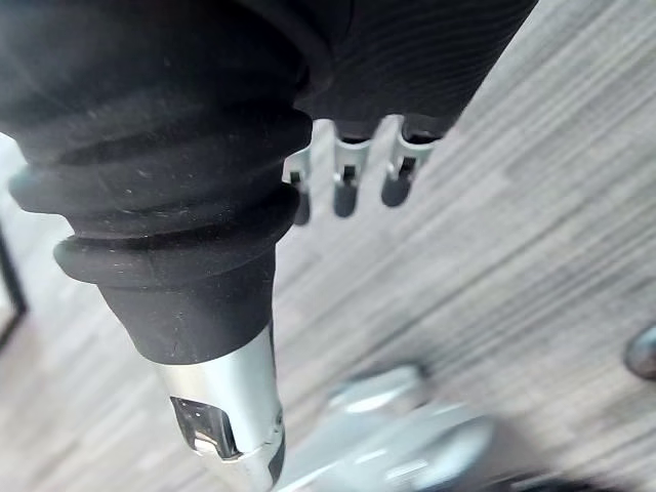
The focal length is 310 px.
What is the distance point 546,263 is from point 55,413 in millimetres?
1404

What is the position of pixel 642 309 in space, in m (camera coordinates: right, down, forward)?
(0.442, 0.069, 0.413)

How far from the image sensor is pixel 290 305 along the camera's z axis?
0.633 m

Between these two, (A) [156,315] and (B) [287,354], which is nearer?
(A) [156,315]

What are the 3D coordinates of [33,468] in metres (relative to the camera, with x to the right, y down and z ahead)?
(-1.003, 0.738, 1.044)

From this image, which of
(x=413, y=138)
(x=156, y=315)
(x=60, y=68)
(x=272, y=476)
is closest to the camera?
(x=60, y=68)

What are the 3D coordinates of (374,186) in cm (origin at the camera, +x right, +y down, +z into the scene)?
(10.2, -13.4, 57.0)

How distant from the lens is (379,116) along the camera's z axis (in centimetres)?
10.0

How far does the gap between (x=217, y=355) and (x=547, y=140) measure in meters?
0.577

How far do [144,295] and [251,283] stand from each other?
0.069 feet

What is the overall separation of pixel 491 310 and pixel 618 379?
0.181 meters

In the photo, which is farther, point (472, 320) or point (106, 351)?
point (106, 351)

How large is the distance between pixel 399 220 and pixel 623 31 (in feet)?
1.372

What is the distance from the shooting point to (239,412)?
0.075 metres

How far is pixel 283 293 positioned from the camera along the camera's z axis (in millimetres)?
642

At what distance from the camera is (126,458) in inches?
33.22

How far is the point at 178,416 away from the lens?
75 millimetres

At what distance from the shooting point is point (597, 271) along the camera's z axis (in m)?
0.437

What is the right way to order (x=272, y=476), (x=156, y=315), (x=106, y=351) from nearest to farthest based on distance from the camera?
(x=156, y=315)
(x=272, y=476)
(x=106, y=351)

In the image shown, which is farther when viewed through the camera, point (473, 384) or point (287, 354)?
point (287, 354)

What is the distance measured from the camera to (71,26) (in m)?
0.037

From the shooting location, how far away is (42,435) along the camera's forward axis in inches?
40.27

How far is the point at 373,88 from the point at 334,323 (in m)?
0.533
